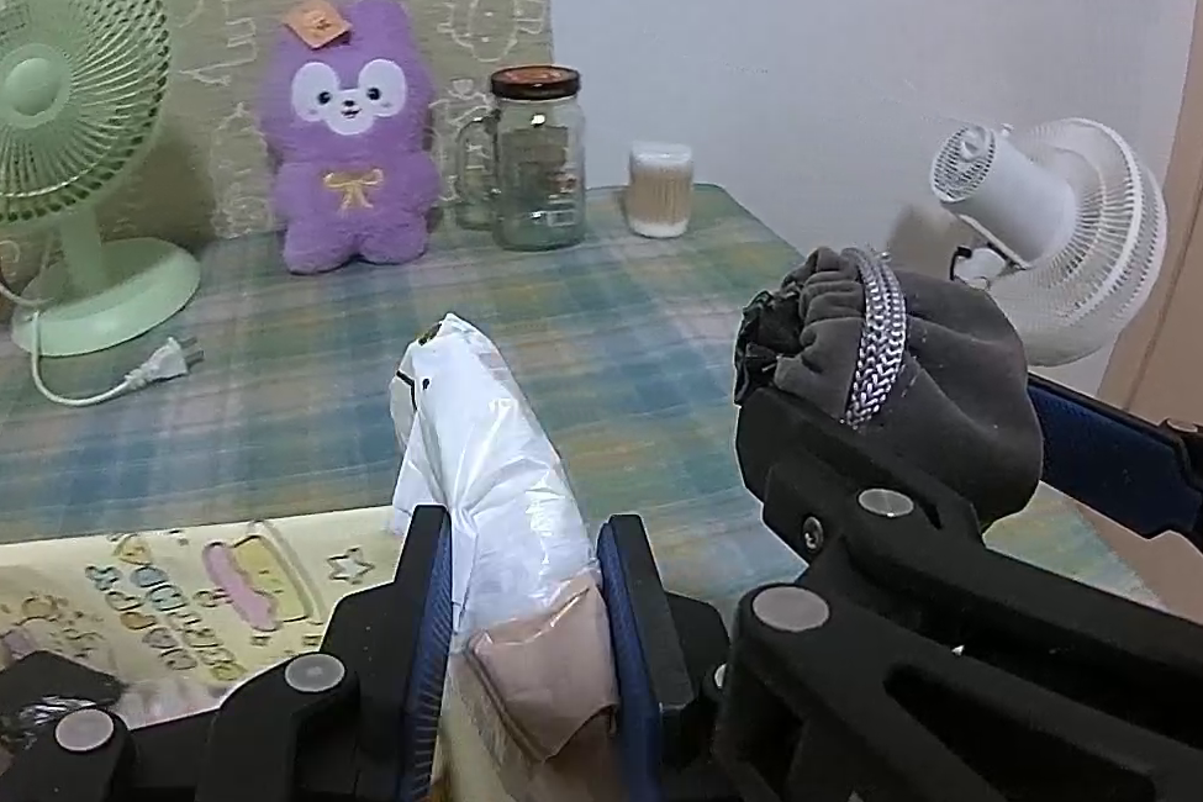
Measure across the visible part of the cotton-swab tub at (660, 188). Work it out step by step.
Actual span ≈ 8.2 cm
Opposite edges: (658, 142), (658, 238)
Span in the image = 238 - 142 = 96 px
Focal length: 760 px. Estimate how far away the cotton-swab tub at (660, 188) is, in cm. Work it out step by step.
Depth = focal length · actual span / span in the image = 760 · 8.2 / 96 = 64.9 cm
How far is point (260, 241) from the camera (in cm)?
65.7
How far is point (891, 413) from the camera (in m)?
0.112
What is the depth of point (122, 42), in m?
0.412
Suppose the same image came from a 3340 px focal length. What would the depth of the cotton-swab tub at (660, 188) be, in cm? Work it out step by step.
Depth = focal length · actual span / span in the image = 3340 · 8.2 / 96 = 285.3 cm
